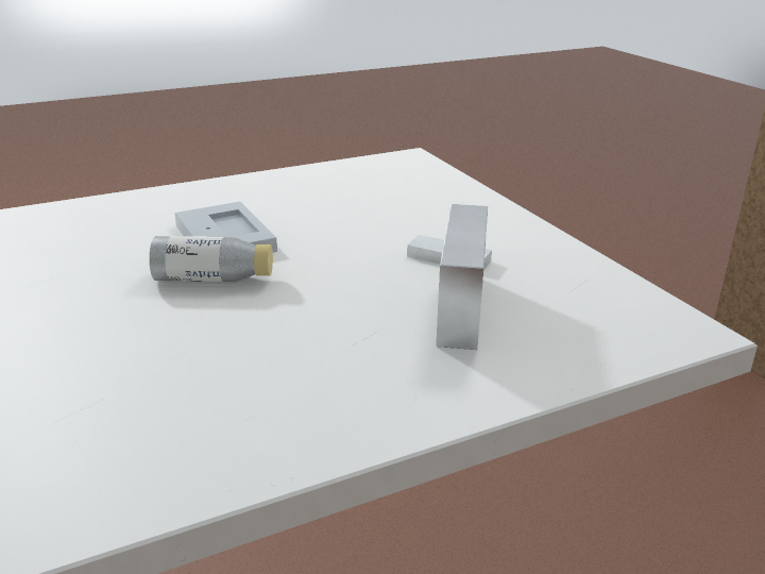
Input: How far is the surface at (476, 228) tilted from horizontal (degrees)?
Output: around 0°
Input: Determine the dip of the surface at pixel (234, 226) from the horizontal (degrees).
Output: around 0°
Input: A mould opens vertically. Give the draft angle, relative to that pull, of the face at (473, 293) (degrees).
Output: around 0°
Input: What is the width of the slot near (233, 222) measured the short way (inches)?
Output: around 1.4 in
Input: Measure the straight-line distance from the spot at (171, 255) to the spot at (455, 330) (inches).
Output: around 10.9 in
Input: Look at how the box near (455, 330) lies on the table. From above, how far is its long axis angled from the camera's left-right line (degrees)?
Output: around 82°
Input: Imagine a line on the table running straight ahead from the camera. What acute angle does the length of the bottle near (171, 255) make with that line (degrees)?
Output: around 89°
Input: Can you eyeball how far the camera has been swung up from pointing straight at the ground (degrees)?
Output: around 62°
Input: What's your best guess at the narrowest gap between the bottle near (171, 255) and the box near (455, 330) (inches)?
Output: around 6.5 in
